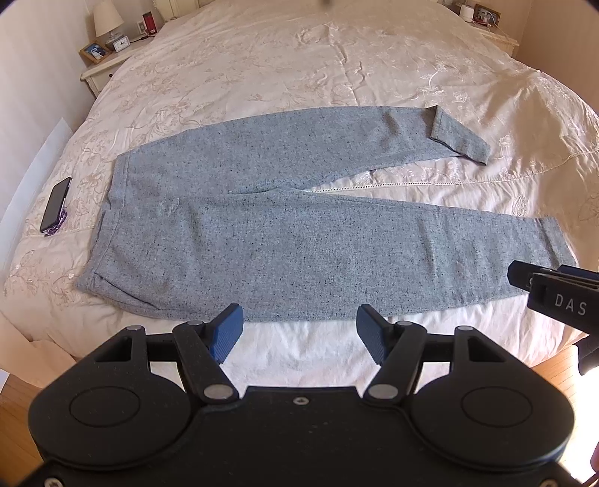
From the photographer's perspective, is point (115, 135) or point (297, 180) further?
point (115, 135)

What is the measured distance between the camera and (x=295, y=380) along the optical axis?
323mm

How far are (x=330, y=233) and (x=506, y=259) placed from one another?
0.30 m

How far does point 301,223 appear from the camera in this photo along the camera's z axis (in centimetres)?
42.0

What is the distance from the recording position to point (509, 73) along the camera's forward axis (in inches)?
23.09

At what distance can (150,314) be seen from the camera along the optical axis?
0.35m

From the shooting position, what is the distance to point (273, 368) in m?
0.33

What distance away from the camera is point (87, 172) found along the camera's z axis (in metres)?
0.52

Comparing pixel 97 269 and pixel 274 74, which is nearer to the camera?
pixel 97 269

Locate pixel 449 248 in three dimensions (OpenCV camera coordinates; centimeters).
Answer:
(22.8, 0.4, 39.3)

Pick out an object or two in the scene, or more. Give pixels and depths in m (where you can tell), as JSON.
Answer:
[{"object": "cream bedspread", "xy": [299, 56], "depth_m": 0.705}, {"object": "dark phone", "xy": [55, 204]}]

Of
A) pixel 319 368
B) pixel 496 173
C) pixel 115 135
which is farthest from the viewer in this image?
pixel 115 135

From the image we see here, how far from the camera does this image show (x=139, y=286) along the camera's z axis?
373 millimetres

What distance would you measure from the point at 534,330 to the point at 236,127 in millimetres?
680

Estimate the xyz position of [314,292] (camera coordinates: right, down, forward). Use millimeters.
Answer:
(14, 61, 366)

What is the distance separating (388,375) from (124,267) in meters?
0.45

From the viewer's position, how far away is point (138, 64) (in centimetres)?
80.6

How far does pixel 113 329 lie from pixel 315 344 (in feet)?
1.02
